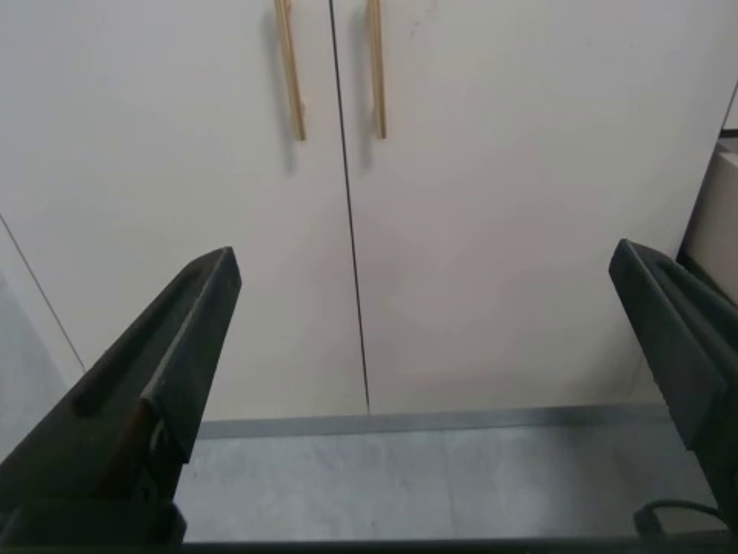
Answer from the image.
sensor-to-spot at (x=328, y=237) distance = 0.531 meters
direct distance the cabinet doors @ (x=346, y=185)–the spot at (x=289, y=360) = 0.248 meters
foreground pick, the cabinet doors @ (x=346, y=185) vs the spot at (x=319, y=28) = the spot at (x=319, y=28)
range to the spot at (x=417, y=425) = 0.746 meters
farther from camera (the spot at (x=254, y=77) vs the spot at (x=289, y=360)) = the spot at (x=289, y=360)
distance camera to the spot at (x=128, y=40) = 0.422 meters
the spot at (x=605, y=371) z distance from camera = 0.653 meters
